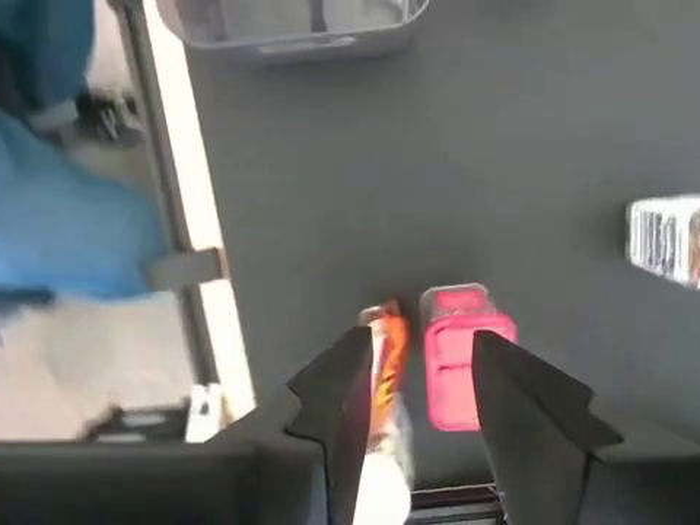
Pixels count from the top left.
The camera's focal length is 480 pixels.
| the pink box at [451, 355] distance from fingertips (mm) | 157 |
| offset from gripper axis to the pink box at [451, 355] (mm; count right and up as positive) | (28, -83) |
